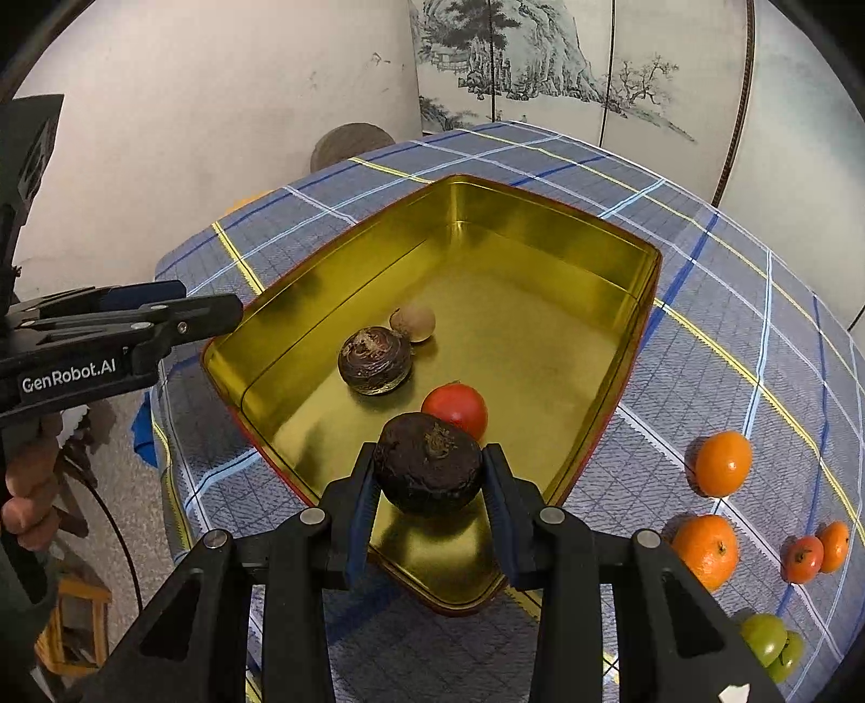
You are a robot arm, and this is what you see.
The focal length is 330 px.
Q: Looking at the gold tin at (541, 201), would the red fruit at (456, 409) have to come closer to the camera or go farther from it to end up there? Return JSON.
A: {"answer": "farther"}
Q: If the robot picked up the dark brown fruit at (374, 360), would it need to carry it left or right to reach the gold tin at (541, 201)? Return JSON.
A: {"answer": "right"}
Q: width of the dark brown fruit at (374, 360) more than 10 centimeters? Return JSON.
A: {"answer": false}
Q: To land on the red fruit at (456, 409), should the gold tin at (541, 201) move up or down on screen? Return JSON.
A: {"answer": "down"}
Q: How must the red fruit at (456, 409) translate in the camera frame (left/right, up/down, forward/back) to arrive where the dark brown fruit at (374, 360) is? (in cm) Use signs: + is right and up and forward. Return JSON.
A: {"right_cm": -3.9, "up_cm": 2.2, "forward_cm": 2.2}
